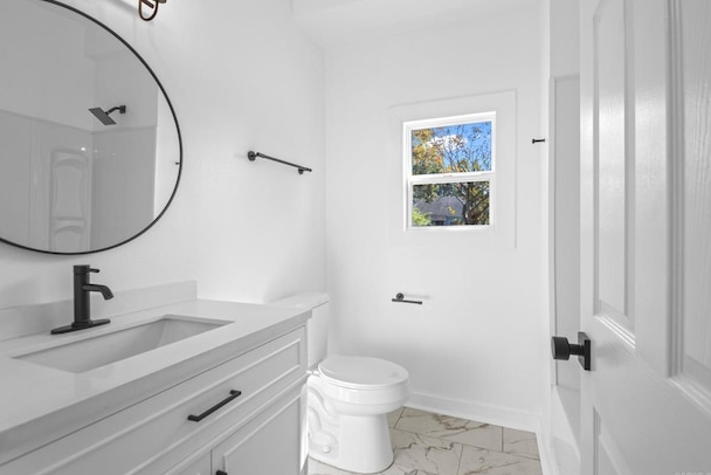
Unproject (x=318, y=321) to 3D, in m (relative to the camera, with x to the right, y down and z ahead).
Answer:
(-0.21, 0.48, 2.06)

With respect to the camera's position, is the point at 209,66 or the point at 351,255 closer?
the point at 209,66

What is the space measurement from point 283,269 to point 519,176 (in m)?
1.52

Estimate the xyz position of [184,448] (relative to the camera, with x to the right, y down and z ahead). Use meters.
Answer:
(-0.38, 0.47, 0.80)

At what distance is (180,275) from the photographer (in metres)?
1.49

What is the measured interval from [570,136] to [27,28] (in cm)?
190

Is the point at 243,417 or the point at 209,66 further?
the point at 209,66

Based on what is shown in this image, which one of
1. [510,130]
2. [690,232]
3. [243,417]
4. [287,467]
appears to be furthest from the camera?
[510,130]

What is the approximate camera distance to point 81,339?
0.99m

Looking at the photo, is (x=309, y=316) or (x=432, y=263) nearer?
(x=309, y=316)

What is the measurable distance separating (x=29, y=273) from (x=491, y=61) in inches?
95.2

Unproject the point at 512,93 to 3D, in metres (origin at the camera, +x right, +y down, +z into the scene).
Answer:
(0.94, -0.87, 2.11)

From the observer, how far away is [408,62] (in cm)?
238

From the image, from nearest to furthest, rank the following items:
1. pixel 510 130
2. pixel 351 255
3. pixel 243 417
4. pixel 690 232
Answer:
pixel 690 232, pixel 243 417, pixel 510 130, pixel 351 255

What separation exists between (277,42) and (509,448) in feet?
8.69

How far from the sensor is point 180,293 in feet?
4.77

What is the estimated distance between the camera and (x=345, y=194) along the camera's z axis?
2.56 metres

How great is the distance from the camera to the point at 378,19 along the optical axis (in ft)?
7.36

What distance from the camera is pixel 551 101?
4.98 ft

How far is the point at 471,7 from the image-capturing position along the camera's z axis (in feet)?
6.87

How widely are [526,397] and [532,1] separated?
231 centimetres

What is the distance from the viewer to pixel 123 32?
126 centimetres

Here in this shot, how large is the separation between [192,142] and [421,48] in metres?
1.63
